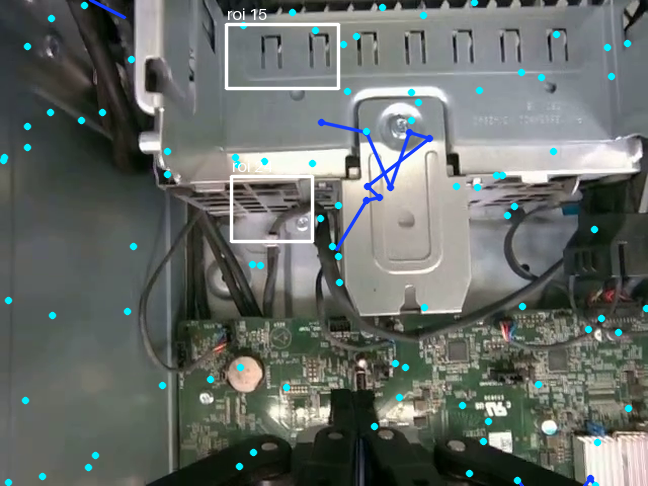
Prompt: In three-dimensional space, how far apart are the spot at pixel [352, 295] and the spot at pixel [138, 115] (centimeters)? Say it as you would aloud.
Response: Ten centimetres.

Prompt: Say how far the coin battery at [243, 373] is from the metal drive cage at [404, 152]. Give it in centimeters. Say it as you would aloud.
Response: Fifteen centimetres.

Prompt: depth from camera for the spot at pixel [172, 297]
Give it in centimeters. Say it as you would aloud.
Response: Twenty-three centimetres.

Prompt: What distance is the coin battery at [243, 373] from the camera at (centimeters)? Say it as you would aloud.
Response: Twenty-three centimetres.

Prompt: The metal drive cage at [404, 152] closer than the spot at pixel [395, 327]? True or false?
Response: True.

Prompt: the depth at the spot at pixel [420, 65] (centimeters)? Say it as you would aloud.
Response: Sixteen centimetres.

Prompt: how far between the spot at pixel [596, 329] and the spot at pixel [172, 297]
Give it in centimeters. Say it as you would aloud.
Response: Twenty-five centimetres.

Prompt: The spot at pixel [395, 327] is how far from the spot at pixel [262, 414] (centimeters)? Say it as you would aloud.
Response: Nine centimetres.

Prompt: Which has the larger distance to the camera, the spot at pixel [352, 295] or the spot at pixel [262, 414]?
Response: The spot at pixel [262, 414].

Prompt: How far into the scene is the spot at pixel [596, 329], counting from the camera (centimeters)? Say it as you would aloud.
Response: Twenty-three centimetres.

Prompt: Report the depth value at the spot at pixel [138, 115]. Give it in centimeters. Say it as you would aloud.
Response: Fifteen centimetres.

